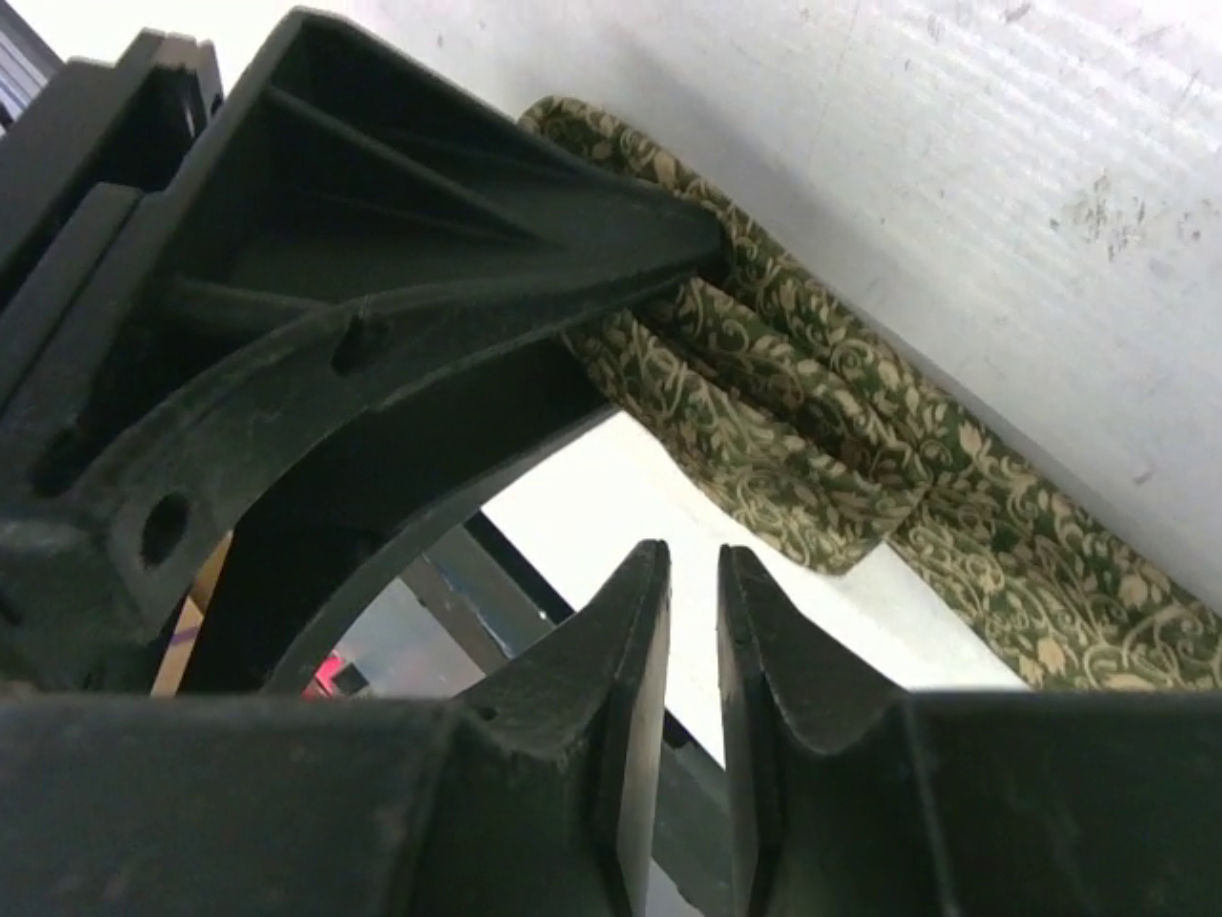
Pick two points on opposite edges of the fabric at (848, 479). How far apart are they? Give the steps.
True size ≈ 4.1 cm
Endpoints: (785, 554), (930, 382)
Apparent size = √((930 - 785)² + (554 - 382)²) = 225 px
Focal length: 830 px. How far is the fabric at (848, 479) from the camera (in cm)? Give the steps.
Depth = focal length · true size / apparent size = 830 · 4.1 / 225 = 15.1 cm
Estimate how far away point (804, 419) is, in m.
0.157
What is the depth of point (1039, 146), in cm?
11.6
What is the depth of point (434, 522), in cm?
15.8
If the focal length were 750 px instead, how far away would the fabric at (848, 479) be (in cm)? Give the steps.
Depth = focal length · true size / apparent size = 750 · 4.1 / 225 = 13.7 cm
